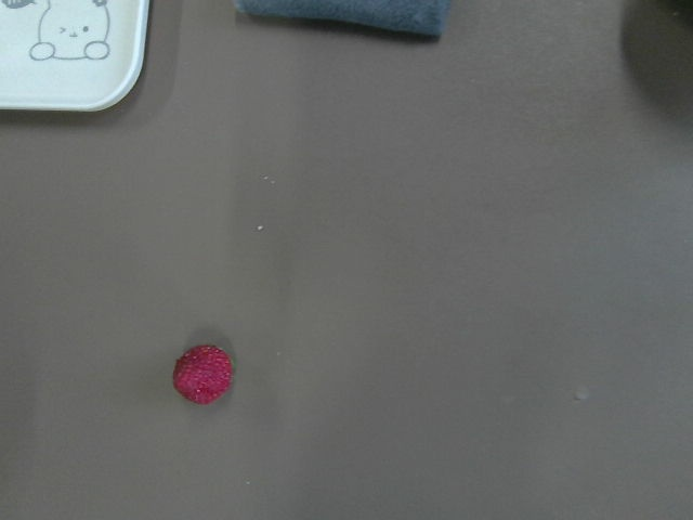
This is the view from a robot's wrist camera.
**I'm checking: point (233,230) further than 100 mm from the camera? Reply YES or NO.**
YES

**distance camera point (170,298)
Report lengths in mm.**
321 mm

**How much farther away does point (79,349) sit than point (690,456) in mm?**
80 mm

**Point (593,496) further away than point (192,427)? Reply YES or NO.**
NO

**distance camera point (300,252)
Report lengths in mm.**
303 mm

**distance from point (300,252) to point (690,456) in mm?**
234 mm

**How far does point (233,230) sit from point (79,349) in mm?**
134 mm

